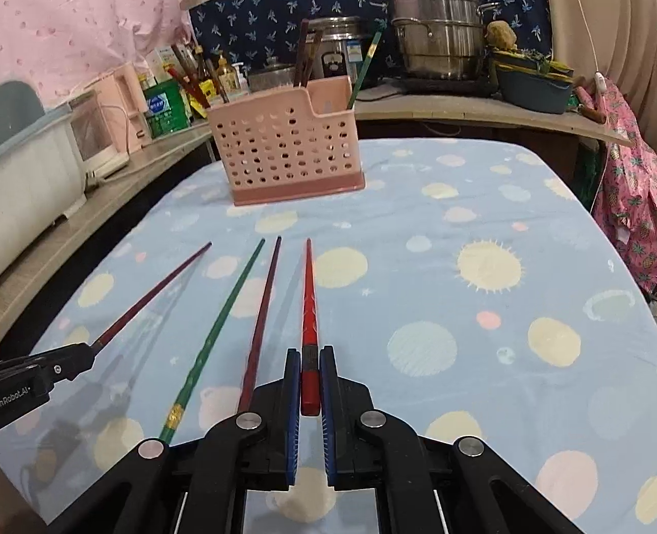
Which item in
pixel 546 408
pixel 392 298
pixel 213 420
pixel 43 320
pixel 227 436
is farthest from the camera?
pixel 43 320

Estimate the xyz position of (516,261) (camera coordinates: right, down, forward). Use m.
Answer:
(0.172, -0.007, 0.253)

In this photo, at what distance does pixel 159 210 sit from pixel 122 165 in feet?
0.738

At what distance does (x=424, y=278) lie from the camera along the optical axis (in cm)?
25.7

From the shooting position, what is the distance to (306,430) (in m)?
0.173

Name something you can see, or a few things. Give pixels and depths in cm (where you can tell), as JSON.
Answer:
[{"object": "green chopstick", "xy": [214, 332], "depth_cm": 24.5}, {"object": "bright red chopstick", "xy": [309, 295]}, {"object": "dark red chopstick", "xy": [151, 293], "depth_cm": 29.3}, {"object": "utensil holder", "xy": [288, 142], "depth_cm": 36.5}]

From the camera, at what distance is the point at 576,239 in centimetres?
26.2

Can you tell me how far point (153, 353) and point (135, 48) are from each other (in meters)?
1.160

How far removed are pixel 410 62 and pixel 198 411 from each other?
939 mm

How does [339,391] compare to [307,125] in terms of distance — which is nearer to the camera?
[339,391]

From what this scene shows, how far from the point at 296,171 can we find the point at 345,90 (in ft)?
0.425

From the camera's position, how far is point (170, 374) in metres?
0.218

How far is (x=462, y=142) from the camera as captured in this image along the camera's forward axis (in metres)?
0.505

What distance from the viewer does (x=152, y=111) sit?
2.307 ft

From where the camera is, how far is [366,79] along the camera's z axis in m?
0.874

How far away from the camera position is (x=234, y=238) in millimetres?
356

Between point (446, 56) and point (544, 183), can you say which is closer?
point (544, 183)

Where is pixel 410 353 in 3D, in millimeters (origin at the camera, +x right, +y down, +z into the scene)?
(56, 58, 205)
